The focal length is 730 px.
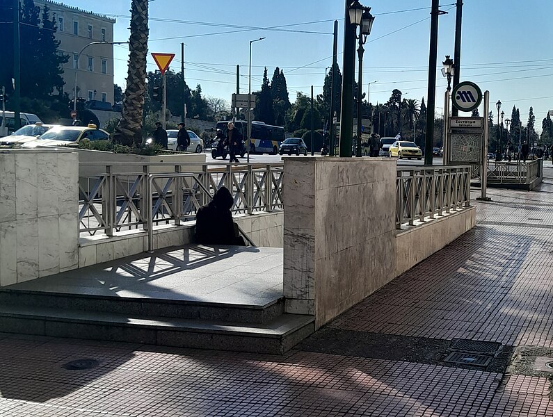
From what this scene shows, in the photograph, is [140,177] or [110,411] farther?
[140,177]

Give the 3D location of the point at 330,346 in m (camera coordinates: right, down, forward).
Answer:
(0.47, 1.22, 6.48)

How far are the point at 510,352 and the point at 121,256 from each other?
203 inches

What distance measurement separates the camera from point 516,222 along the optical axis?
56.6ft

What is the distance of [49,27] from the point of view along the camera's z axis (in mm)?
70375

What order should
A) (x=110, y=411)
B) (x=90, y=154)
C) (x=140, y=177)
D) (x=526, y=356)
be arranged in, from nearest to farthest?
(x=110, y=411), (x=526, y=356), (x=140, y=177), (x=90, y=154)

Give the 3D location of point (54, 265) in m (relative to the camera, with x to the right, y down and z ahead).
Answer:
(-2.48, 0.64, 8.20)

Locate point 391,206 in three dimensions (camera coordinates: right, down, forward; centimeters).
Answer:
(149, -3, 948)

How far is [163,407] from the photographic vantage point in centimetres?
498

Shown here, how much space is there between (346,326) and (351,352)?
2.74ft

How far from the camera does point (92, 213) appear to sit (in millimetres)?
9414

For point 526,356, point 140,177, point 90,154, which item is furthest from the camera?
point 90,154

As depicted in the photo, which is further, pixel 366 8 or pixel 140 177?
pixel 366 8

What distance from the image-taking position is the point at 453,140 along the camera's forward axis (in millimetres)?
20188

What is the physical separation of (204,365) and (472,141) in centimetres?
1569

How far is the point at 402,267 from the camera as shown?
10242 mm

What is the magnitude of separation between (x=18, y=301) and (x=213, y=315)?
2.08m

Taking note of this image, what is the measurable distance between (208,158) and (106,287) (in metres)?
36.0

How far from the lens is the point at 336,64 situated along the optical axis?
36969 millimetres

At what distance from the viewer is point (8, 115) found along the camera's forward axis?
145 feet

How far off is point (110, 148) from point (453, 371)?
52.8 feet

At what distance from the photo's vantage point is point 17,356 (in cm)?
609
